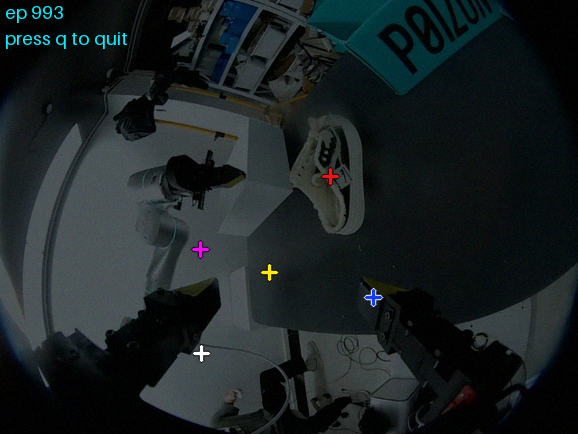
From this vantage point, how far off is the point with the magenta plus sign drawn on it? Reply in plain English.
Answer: The point with the magenta plus sign drawn on it lies at roughly 1503 millimetres from the camera.
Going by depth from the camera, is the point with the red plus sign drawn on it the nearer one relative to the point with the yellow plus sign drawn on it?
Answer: yes
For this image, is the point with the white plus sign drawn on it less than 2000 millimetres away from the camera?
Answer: yes
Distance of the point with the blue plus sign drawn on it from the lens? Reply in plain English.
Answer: The distance from the camera to the point with the blue plus sign drawn on it comes out to 87 millimetres.
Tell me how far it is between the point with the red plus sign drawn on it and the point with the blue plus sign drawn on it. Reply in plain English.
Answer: The direct distance between the point with the red plus sign drawn on it and the point with the blue plus sign drawn on it works out to 234 millimetres.
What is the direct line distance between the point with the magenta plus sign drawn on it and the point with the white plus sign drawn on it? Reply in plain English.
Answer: The distance of the point with the magenta plus sign drawn on it from the point with the white plus sign drawn on it is about 949 millimetres.
